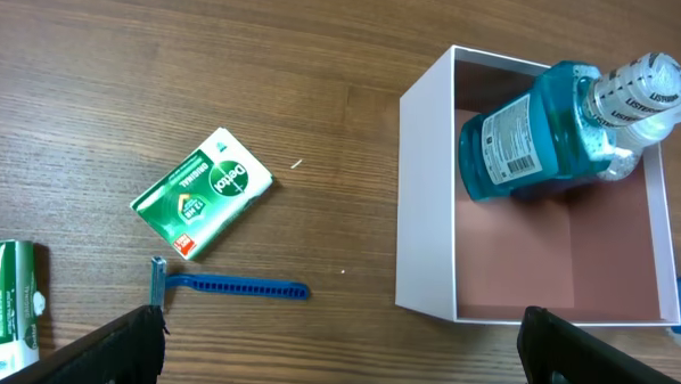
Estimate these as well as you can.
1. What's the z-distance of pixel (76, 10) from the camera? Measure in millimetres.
294 mm
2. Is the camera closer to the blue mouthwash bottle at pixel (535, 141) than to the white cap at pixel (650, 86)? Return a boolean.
false
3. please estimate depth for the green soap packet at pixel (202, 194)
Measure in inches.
10.4 in
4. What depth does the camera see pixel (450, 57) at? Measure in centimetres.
26.1 cm
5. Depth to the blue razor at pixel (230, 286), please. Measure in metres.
0.279 m
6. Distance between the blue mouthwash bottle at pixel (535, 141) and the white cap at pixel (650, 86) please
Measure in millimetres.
76 mm
